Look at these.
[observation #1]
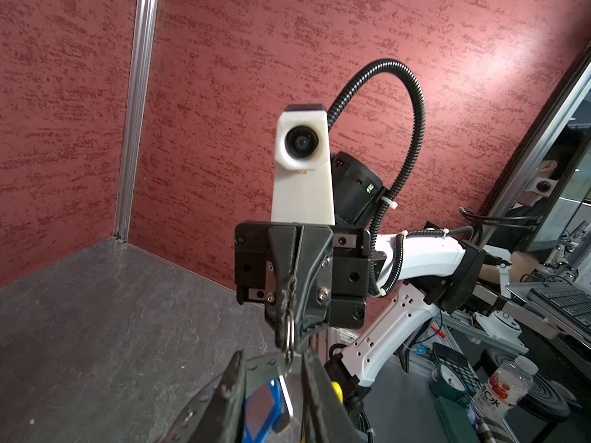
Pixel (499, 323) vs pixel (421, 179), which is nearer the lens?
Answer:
Pixel (421, 179) is the nearer one.
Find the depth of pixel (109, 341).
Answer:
It's roughly 49.7 cm from the lens.
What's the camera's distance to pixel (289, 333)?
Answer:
Roughly 10.8 cm.
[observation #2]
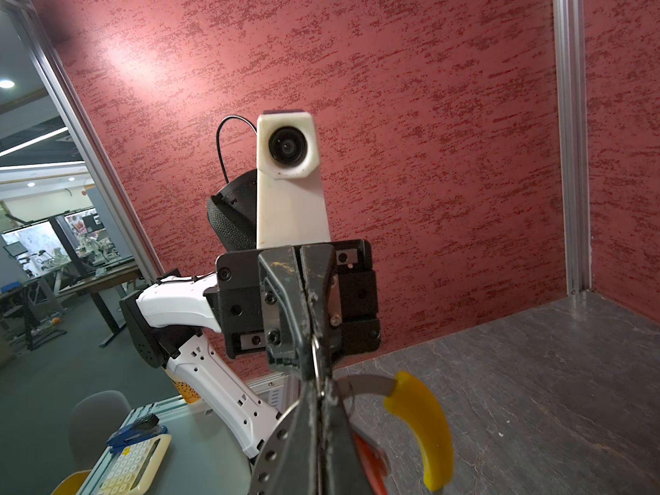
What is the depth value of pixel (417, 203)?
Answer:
Maybe 68.2 cm.
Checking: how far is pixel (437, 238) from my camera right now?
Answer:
The camera is 71.4 cm from pixel (437, 238).
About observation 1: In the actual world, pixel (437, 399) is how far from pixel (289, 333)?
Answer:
Looks like 82.9 cm.
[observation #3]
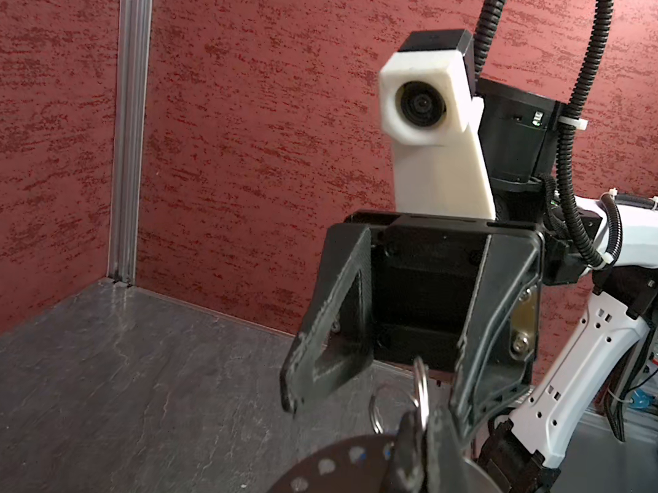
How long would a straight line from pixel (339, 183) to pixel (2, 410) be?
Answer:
Looks like 53.1 cm.
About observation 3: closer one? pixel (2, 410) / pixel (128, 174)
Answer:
That's pixel (2, 410).
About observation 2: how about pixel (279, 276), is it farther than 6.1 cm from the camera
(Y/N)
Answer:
Y
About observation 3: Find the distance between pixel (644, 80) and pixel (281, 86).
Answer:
I get 62.4 cm.
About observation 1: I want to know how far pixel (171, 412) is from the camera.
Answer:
The camera is 44.1 cm from pixel (171, 412).
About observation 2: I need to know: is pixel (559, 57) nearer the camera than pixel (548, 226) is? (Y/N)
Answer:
Y
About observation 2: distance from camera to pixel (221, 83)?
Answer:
Roughly 56.9 cm.
